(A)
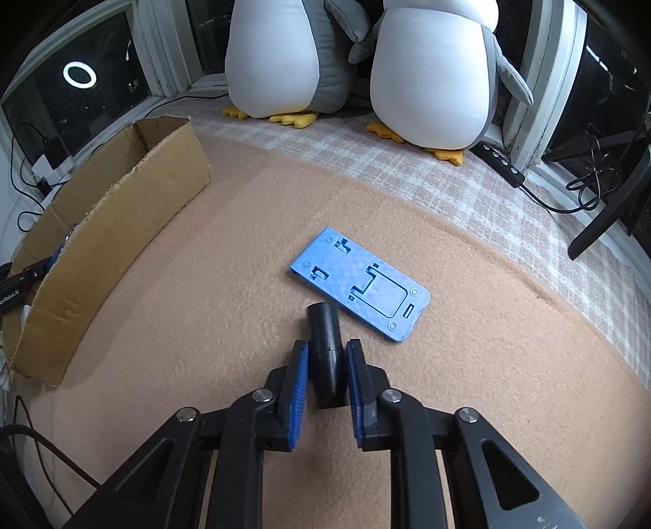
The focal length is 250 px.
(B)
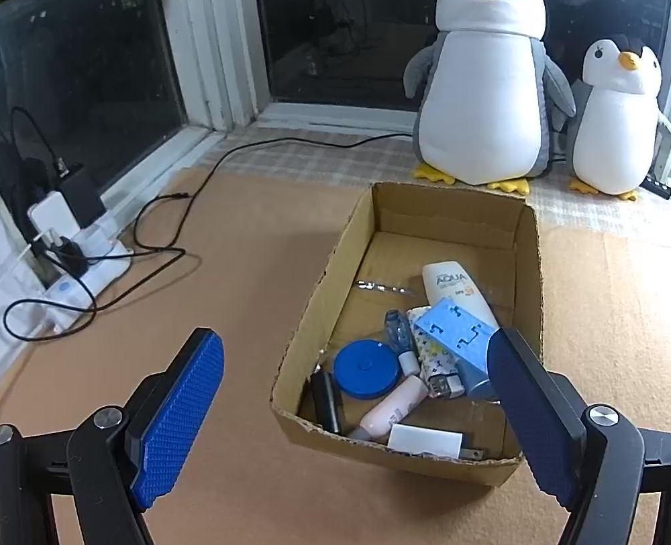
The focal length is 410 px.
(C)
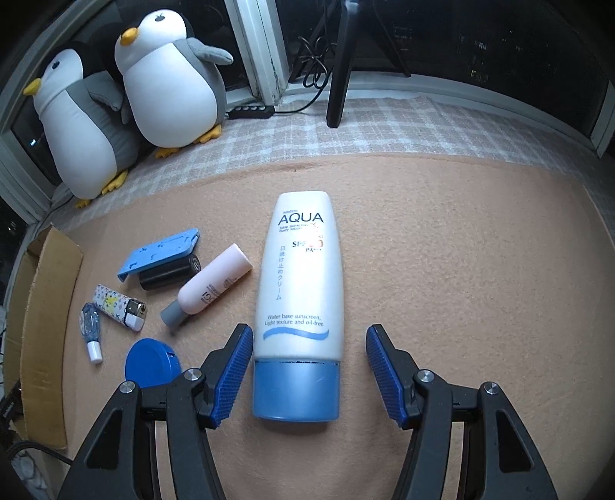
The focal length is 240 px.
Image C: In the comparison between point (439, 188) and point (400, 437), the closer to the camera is point (400, 437).
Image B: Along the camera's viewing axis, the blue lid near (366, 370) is 0.309 m out.
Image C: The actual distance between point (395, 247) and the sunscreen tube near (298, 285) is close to 0.076 m.
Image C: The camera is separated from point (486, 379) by 0.104 m.
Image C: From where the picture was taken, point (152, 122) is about 0.200 m away.
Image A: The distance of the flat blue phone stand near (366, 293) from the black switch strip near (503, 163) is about 0.217 m.
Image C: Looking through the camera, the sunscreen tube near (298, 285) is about 0.116 m away.
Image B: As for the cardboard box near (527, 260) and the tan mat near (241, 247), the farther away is the tan mat.
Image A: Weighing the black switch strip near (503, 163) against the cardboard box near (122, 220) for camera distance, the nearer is the cardboard box.
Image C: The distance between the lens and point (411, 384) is 0.070 m.
